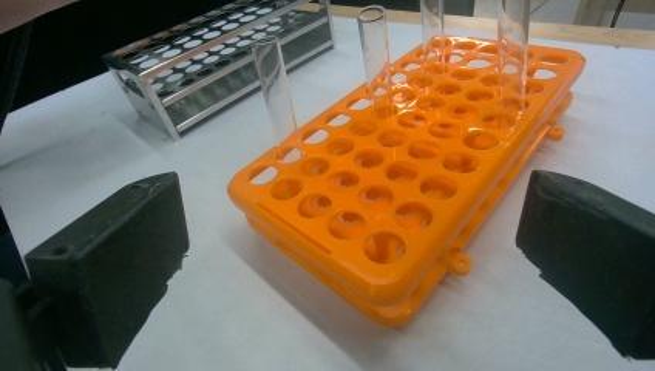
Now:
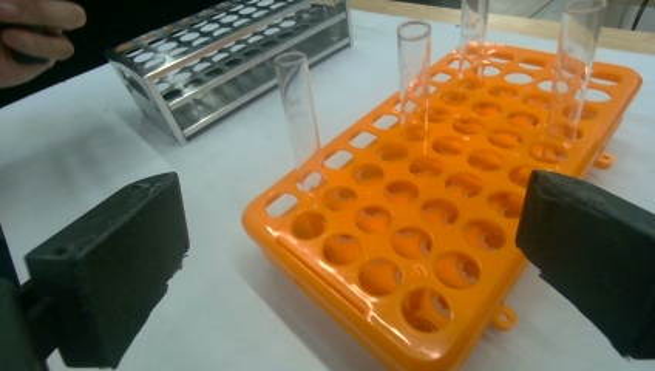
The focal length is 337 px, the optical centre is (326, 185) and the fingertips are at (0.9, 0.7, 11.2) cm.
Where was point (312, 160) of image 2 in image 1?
[290, 138]
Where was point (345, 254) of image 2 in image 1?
[317, 210]
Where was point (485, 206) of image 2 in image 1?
[441, 165]
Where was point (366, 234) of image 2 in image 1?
[336, 192]
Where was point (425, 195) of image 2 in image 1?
[389, 160]
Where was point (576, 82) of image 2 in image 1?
[521, 63]
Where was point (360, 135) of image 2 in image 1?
[337, 117]
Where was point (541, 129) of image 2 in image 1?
[494, 103]
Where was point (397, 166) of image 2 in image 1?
[367, 138]
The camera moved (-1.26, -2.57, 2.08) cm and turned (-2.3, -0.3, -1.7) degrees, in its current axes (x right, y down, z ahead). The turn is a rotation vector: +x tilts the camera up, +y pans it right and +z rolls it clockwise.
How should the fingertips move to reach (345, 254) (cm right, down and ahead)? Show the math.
Match in image 1: (317, 210)
Lens distortion: small
Without the rotation = (317, 210) rotated by (2.3, 0.3, 1.7) degrees = (318, 196)
Shift in y = 196 - 254 = -58 px
Pixels from centre = 196 - 185 = 11 px
Depth = (focal length · move down - pixels from centre · move ahead) / shift = (337 · (-2.57) - 11 · 2.08) / (-58) = (-866.09 - 22.88) / (-58) = -888.97 / (-58) = 15.3 cm
Right of the camera = (x - centre x) · depth / focal length = (345 - 326) · 15.3 / 337 = 0.9 cm
Down from the camera = (y - centre y) · depth / focal length = (254 - 185) · 15.3 / 337 = 3.1 cm
From the fingertips = (right, down, depth) - fingertips = (0.9, 3.1, 15.3) - (0.9, 0.7, 11.2) = (0.0, 2.4, 4.1) cm
Between the fingers? no
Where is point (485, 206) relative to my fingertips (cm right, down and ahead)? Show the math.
Match in image 1: (441, 165)
Lens distortion: small
Without the rotation = (441, 165) rotated by (2.3, 0.3, 1.7) degrees = (444, 155)
Shift in y = 155 - 206 = -51 px
Pixels from centre = 155 - 185 = -30 px
Depth = (focal length · move down - pixels from centre · move ahead) / shift = (337 · (-2.57) - (-30) · 2.08) / (-51) = (-866.09 - (-62.4)) / (-51) = -803.69 / (-51) = 15.8 cm
Right of the camera = (x - centre x) · depth / focal length = (485 - 326) · 15.8 / 337 = 7.5 cm
Down from the camera = (y - centre y) · depth / focal length = (206 - 185) · 15.8 / 337 = 1.0 cm
From the fingertips = (right, down, depth) - fingertips = (7.5, 1.0, 15.8) - (0.9, 0.7, 11.2) = (6.6, 0.3, 4.6) cm
Between the fingers? no
